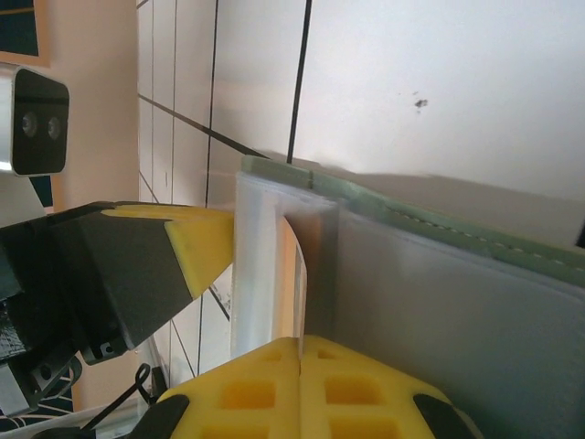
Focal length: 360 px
Looking at this photo, is the spot at <300, 101> or the spot at <339, 78> farther from where the picture was taken?
A. the spot at <339, 78> B. the spot at <300, 101>
B
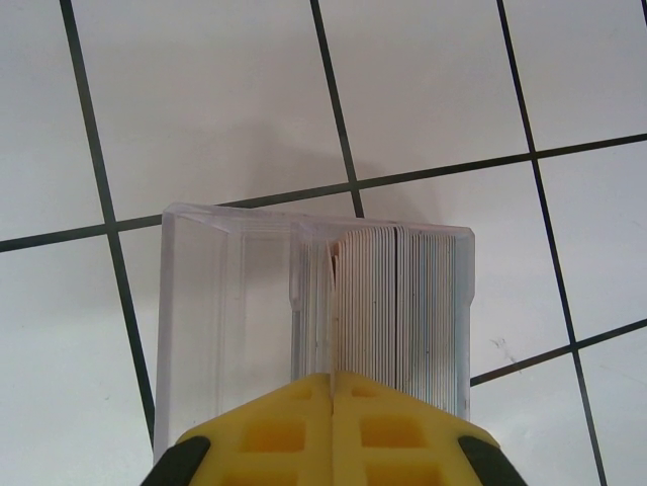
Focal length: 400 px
Looking at this photo, is the spot at <580, 161> or the spot at <235, 27> farther from where the picture was taken?
A. the spot at <235, 27> B. the spot at <580, 161>
B
